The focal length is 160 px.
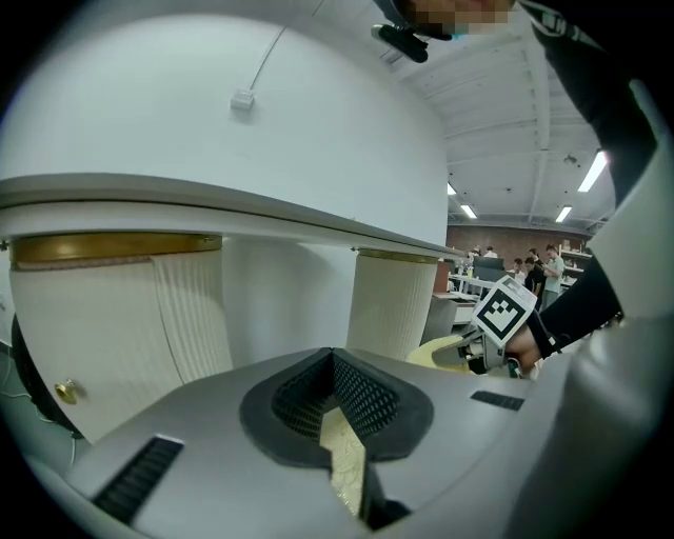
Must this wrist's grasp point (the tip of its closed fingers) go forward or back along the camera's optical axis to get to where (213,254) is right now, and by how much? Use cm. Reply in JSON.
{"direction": "forward", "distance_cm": 9.5}

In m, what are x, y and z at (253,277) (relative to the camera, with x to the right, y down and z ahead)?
(-0.322, 0.029, 0.588)

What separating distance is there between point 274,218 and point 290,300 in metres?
0.613

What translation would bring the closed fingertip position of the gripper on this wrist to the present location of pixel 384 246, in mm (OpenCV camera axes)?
(70, -90, 132)

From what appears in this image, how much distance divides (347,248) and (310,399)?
0.759 meters

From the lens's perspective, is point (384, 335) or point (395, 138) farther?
point (395, 138)

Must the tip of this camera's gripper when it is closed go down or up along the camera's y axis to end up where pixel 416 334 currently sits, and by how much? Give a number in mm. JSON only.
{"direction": "down", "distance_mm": 155}

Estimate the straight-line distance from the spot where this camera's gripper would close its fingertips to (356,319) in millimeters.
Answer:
440

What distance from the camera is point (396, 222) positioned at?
0.996 metres

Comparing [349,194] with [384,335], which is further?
[349,194]

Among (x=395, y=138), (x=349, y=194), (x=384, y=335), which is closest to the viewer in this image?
(x=384, y=335)

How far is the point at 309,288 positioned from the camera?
0.731 m

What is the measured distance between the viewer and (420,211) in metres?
1.144

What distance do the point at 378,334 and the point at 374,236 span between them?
0.359 m

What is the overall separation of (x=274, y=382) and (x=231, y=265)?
596mm

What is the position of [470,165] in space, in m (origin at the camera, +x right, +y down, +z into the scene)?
(2.501, -1.936, 2.100)

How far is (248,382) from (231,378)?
11 mm

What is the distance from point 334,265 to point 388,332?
427 millimetres

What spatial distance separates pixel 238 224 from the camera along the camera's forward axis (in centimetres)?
10.3

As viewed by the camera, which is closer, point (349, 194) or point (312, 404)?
point (312, 404)

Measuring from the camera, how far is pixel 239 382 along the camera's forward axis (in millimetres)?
61

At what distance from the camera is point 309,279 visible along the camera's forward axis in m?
0.723

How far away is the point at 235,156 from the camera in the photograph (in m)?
0.463

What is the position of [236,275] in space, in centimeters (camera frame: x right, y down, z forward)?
(-37.5, 2.0, 55.0)

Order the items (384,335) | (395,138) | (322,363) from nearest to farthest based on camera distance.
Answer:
(322,363) → (384,335) → (395,138)

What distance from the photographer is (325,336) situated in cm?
82.5

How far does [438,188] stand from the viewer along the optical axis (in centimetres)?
129.8
